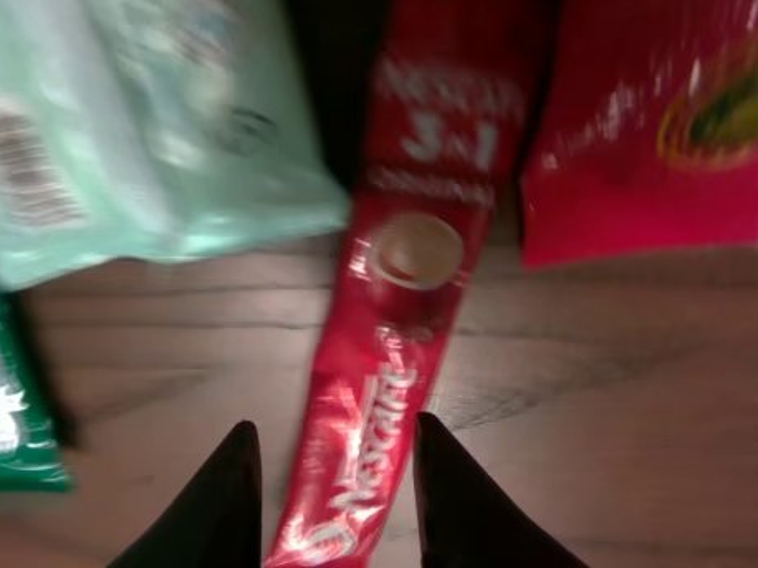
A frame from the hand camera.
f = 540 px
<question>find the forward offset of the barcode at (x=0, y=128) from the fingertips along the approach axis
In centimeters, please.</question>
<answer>approx. 2.8cm</answer>
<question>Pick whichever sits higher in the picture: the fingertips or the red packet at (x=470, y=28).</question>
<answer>the red packet at (x=470, y=28)</answer>
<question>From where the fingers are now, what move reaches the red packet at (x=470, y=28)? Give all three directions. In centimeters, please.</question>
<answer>right by 2.5cm, then up by 7.0cm, then forward by 3.0cm</answer>
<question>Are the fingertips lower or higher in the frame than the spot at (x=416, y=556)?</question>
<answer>higher</answer>
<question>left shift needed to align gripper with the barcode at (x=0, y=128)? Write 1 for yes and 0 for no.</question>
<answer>1</answer>
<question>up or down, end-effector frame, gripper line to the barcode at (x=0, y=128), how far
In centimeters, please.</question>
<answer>up by 5.4cm</answer>
